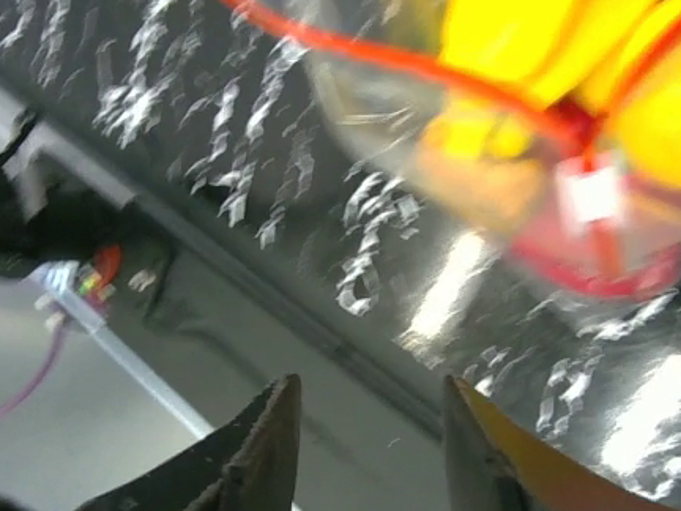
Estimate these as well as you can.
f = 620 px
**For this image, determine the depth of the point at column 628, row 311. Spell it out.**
Thirty-three centimetres

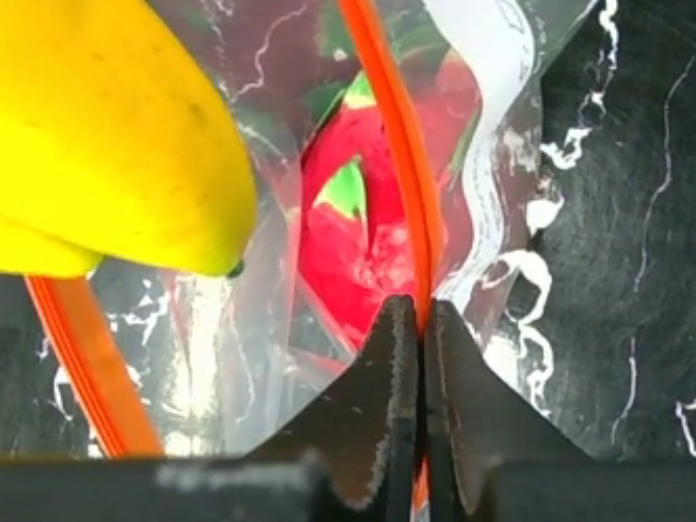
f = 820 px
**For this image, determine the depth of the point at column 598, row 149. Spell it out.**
Thirty-eight centimetres

